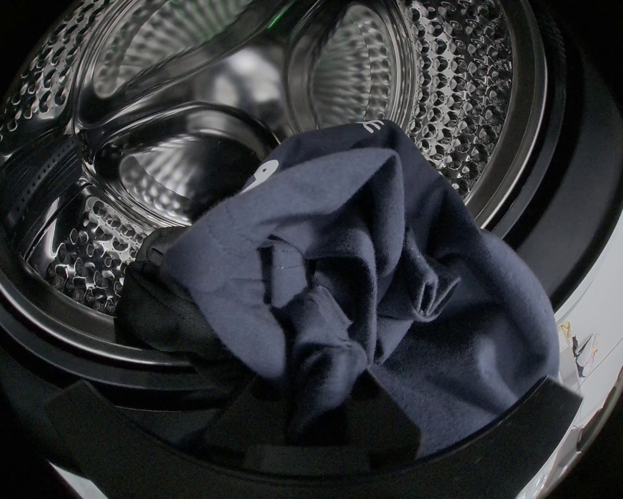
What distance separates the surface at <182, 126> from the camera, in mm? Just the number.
139
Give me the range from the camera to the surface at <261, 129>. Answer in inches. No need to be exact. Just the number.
7
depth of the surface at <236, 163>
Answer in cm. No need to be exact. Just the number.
20
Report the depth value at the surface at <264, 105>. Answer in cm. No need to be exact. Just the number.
16
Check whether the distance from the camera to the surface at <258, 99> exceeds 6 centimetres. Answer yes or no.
yes
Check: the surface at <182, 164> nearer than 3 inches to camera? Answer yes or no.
no
